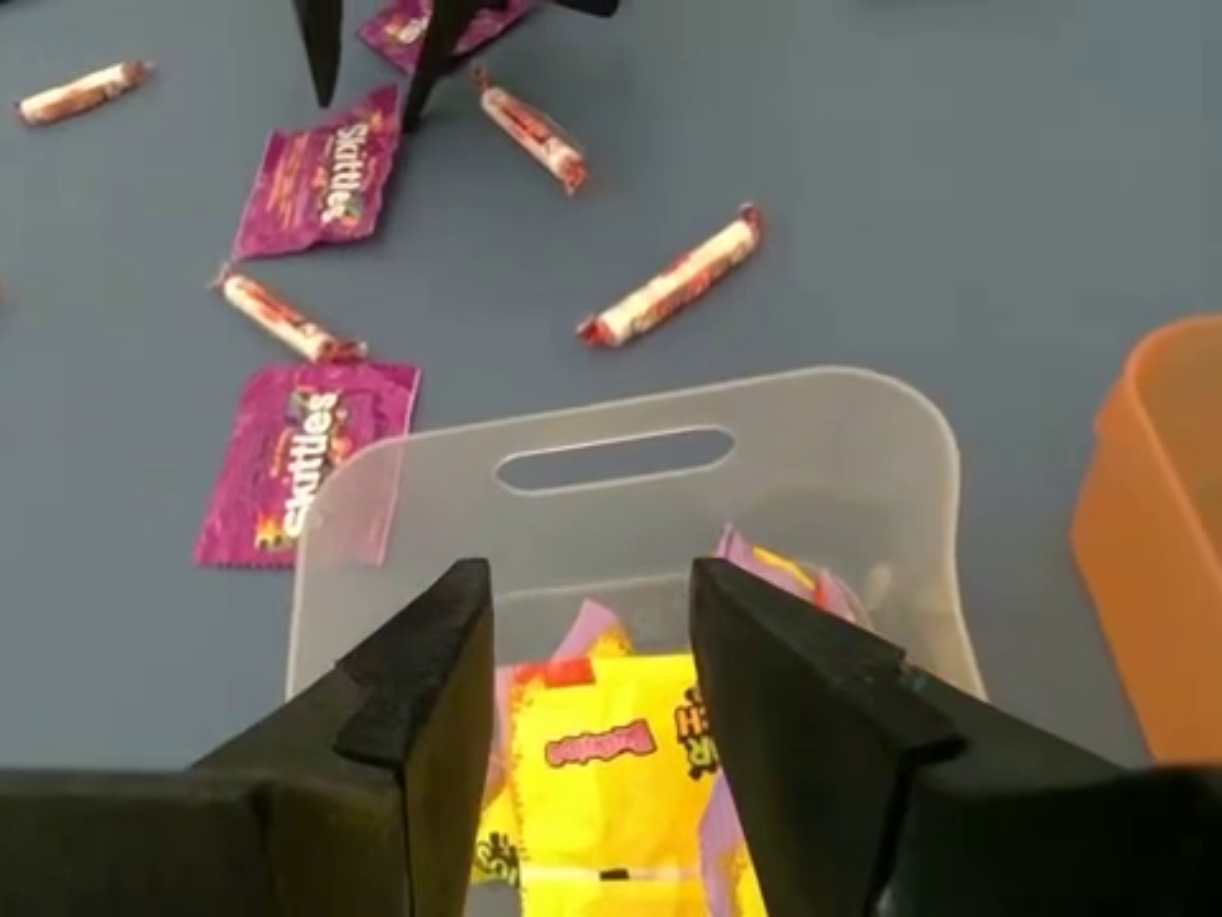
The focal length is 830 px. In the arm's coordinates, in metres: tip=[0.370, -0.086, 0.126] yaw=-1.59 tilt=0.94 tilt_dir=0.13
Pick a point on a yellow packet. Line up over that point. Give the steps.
Yellow packet: at (614, 760)
Spot straight below the gripper: (643, 758)
Error right in the image ~ -0.006 m
Error up in the image ~ 0.000 m
Image right, in the arm's axes = (cos(yaw), sin(yaw)) = (cos(-1.59), sin(-1.59)) = (-0.019, -1.000)
Image up, in the arm's axes = (-sin(yaw), cos(yaw)) = (1.000, -0.019)
Move = error right * image right + error up * image up = -0.006 * (-0.019, -1.000) + 0.000 * (1.000, -0.019) = (0.000, 0.006) m
Target = tip + move = (0.370, -0.086) + (0.000, 0.006) = (0.370, -0.080) m
Distance to move = sqrt(0.000**2 + 0.006**2) = 0.006 m
Lined up already (within 0.02 m)? 0.006 < 0.02, so yes
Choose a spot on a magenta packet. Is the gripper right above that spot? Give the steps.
Magenta packet: at (314, 205)
Spot straight below the gripper: (643, 758)
Error right in the image ~ -0.124 m
Error up in the image ~ 0.249 m
Image right, in the arm's axes = (cos(yaw), sin(yaw)) = (cos(-1.59), sin(-1.59)) = (-0.019, -1.000)
Image up, in the arm's axes = (-sin(yaw), cos(yaw)) = (1.000, -0.019)
Move = error right * image right + error up * image up = -0.124 * (-0.019, -1.000) + 0.249 * (1.000, -0.019) = (0.251, 0.119) m
Target = tip + move = (0.370, -0.086) + (0.251, 0.119) = (0.621, 0.033) m
Distance to move = sqrt(0.251**2 + 0.119**2) = 0.278 m
Lined up (within 0.02 m)? 0.278 >= 0.02, so no
